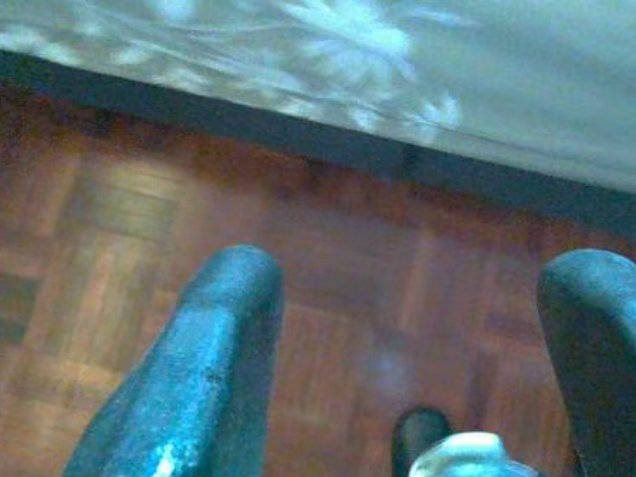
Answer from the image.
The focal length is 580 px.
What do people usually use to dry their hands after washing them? A towel
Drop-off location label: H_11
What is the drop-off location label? H_11
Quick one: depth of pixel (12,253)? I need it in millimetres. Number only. 715
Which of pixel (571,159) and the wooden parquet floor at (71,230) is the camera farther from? wooden parquet floor at (71,230)
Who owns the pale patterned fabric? The photo can't tell me that.
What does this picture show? It is a blurry view down onto a reddish-brown parquet floor, with two dark, shiny rounded shapes reaching in from below and pale patterned fabric with a dark edge along the top.
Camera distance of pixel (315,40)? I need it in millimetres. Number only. 396
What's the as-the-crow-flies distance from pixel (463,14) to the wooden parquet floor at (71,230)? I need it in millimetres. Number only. 555
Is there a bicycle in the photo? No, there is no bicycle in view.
